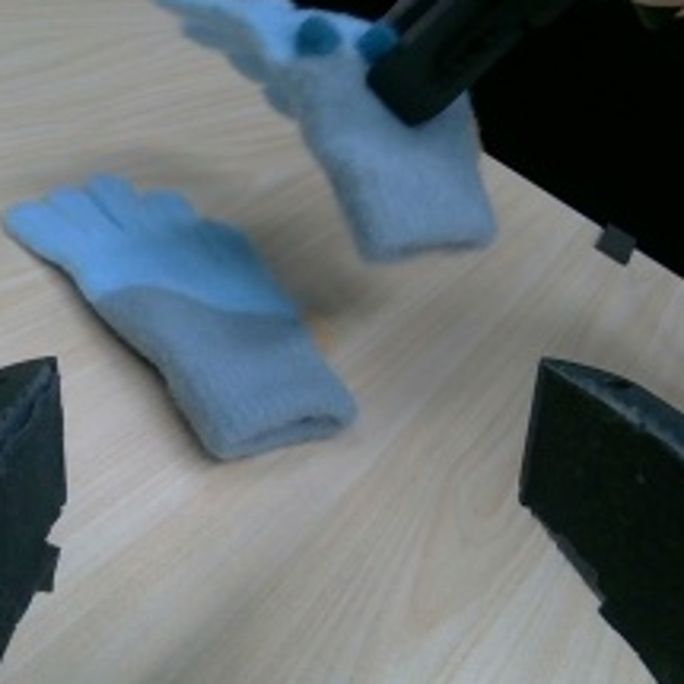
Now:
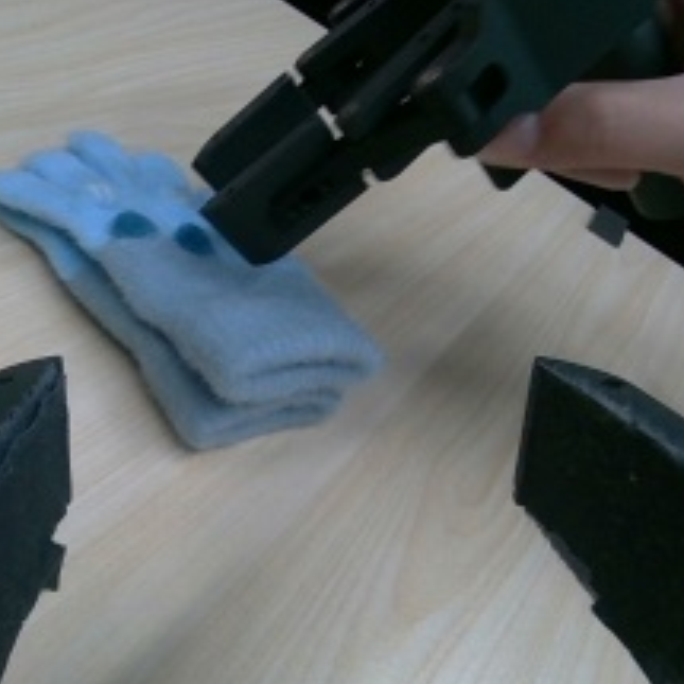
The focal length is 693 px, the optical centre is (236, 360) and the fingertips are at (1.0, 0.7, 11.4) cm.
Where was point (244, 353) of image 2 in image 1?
[259, 365]
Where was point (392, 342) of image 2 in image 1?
[406, 358]
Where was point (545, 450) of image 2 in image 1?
[552, 451]
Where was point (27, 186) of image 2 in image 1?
[48, 219]
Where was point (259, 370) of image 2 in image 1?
[274, 381]
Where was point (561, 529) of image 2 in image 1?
[568, 531]
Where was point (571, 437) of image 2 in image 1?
[578, 438]
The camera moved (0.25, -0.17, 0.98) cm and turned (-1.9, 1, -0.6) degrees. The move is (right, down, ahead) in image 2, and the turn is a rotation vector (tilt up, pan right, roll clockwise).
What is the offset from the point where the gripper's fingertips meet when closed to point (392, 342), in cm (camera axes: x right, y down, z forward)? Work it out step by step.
Same point in image 1: (406, 358)
Lens distortion: small
Corrected for the turn = (406, 358) rotated by (1.9, -1, 0.6) degrees = (393, 337)
Parallax in y = 337 - 342 = -5 px, too small to triangulate
Depth ≈ 25.7 cm
Right of the camera = (x - centre x) × depth / focal length = (392 - 236) × 25.7 / 693 = 5.8 cm
Down from the camera = (y - centre y) × depth / focal length = (342 - 360) × 25.7 / 693 = -0.7 cm
From the fingertips = (right, down, depth) - fingertips = (5.8, -0.7, 25.7) - (1.0, 0.7, 11.4) = (4.8, -1.4, 14.3) cm
Between the fingers? no
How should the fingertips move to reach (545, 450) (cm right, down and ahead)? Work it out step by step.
Same point in image 1: (552, 451)
Lens distortion: small
Corrected for the turn = (552, 451) rotated by (1.9, -1, 0.6) degrees = (535, 430)
Parallax in y = 430 - 450 = -20 px
Pixels from centre = 430 - 360 = 70 px
Depth = (focal length × move down - pixels from centre × move ahead) / parallax = (693 × (-0.17) - 70 × 0.98) / (-20) = (-117.81 - 68.6) / (-20) = -186.41 / (-20) = 9.3 cm
Right of the camera = (x - centre x) × depth / focal length = (545 - 236) × 9.3 / 693 = 4.1 cm
Down from the camera = (y - centre y) × depth / focal length = (450 - 360) × 9.3 / 693 = 1.2 cm
From the fingertips = (right, down, depth) - fingertips = (4.1, 1.2, 9.3) - (1.0, 0.7, 11.4) = (3.1, 0.5, -2.1) cm
Between the fingers? maybe
